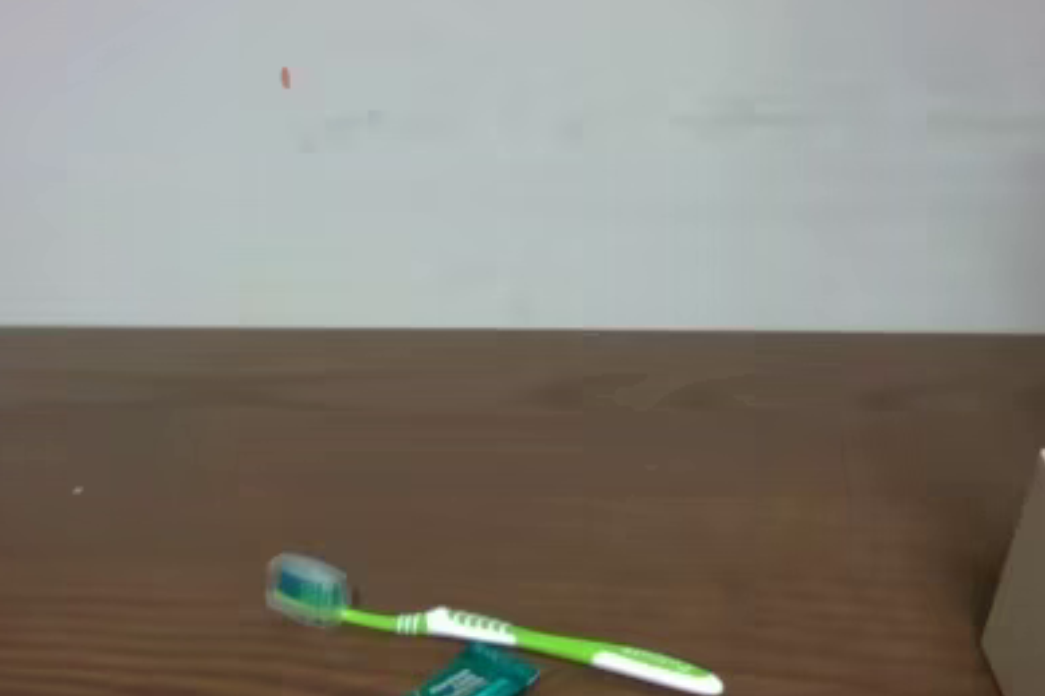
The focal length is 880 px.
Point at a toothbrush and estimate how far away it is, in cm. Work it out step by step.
Position in the image: (490, 630)
Edge pixels: (269, 579), (720, 692)
Size in the image = √((720 - 269)² + (692 - 579)²) = 465 px
Physical size ≈ 18.8 cm
Depth = focal length × physical size / size in the image = 880 × 18.8 / 465 = 35.6 cm
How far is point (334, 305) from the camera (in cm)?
61.9
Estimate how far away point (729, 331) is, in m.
0.619
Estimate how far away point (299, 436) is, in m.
0.497
